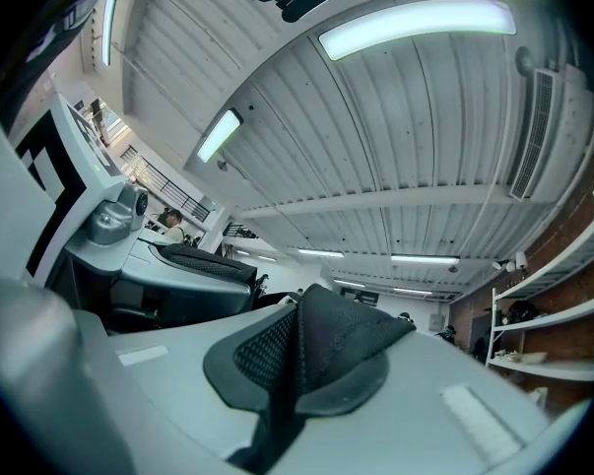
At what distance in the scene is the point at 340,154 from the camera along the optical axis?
1581 mm

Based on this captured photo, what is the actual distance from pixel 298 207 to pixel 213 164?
1909mm

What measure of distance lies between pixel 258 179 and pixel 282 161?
2.458 feet

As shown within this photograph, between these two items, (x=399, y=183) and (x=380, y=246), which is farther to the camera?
(x=380, y=246)

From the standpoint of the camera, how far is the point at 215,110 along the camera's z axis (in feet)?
4.219

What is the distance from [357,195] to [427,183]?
93.3cm

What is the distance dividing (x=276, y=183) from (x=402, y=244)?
2.759 meters

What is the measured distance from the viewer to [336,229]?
10.205 feet

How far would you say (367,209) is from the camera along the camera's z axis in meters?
2.232

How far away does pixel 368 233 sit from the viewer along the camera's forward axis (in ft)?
9.131

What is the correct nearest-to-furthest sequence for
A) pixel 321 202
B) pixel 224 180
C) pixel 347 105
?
1. pixel 347 105
2. pixel 321 202
3. pixel 224 180

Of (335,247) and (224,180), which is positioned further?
(335,247)

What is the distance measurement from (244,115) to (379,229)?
2797 mm

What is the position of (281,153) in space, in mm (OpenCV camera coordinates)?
(-219, -1152, 1862)

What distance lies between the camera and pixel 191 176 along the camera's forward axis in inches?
116.06

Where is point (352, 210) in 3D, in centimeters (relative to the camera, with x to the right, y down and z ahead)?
(93.3, -45.6, 239.9)

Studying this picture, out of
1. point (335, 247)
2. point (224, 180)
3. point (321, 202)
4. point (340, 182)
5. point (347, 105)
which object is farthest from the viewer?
point (335, 247)

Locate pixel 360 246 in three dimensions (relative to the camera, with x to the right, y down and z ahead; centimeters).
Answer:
(151.6, 23.1, 341.6)

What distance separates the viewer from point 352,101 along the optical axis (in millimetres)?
1017

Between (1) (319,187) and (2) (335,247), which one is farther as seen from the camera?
(2) (335,247)

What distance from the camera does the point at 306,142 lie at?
62.81 inches

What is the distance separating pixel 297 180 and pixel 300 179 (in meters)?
0.061

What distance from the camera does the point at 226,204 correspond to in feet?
11.868
